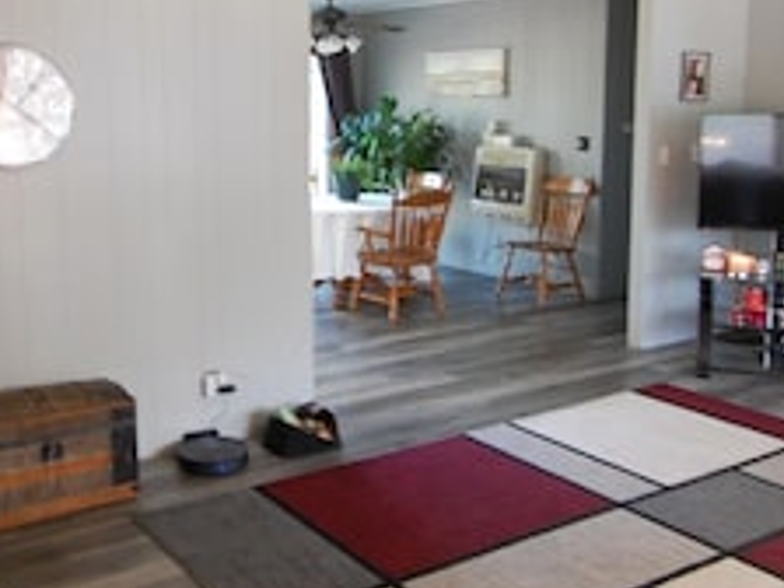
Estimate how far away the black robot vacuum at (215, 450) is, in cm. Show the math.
Edge pixels: (172, 453), (249, 453)
Actual size ≈ 34.0 cm
Apparent size = 249 - 172 = 77 px
Focal length ≈ 1000 px
Depth = focal length * actual size / apparent size = 1000 * 34.0 / 77 = 441.6 cm
